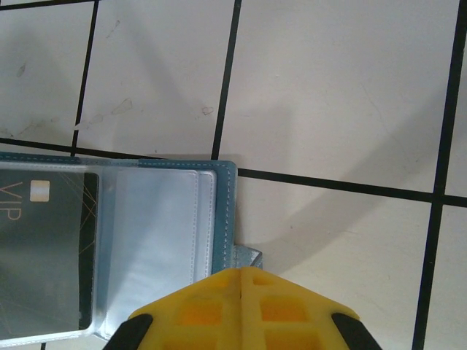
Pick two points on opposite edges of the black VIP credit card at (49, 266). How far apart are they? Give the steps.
Actual size ≈ 8.4 cm
Edges: (49, 171), (49, 332)
Size in pixels = 332 - 171 = 161 px
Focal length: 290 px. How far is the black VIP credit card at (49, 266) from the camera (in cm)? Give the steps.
Depth = focal length × actual size / size in pixels = 290 × 8.4 / 161 = 15.1 cm
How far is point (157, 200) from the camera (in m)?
0.15
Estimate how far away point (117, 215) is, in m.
0.16
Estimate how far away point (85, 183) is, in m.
0.15
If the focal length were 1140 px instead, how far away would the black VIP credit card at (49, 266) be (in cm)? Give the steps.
Depth = focal length × actual size / size in pixels = 1140 × 8.4 / 161 = 59.5 cm
